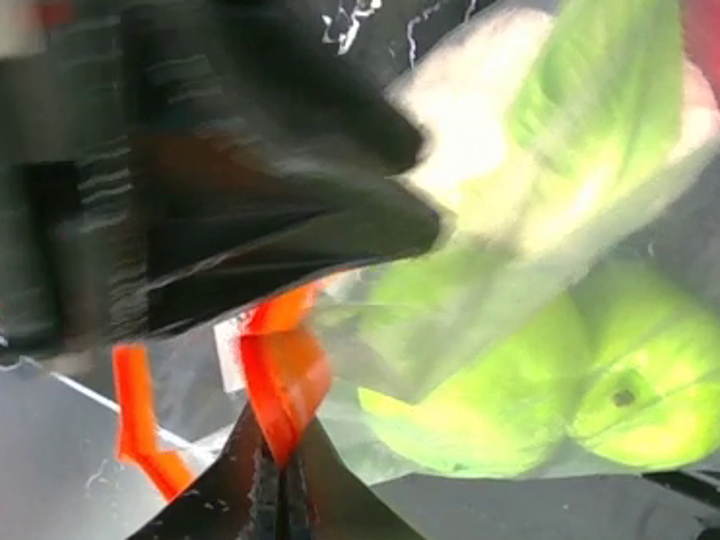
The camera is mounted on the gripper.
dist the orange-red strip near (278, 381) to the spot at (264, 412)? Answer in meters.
Around 0.007 m, point to point.
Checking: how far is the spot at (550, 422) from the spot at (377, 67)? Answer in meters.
Best guess: 0.188 m.
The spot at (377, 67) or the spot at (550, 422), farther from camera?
The spot at (377, 67) is further.
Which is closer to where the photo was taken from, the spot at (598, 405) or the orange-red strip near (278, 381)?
It looks like the orange-red strip near (278, 381) is nearer.
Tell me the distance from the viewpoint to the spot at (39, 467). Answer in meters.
Depth: 0.627 m.
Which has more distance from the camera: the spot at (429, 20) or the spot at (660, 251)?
the spot at (429, 20)
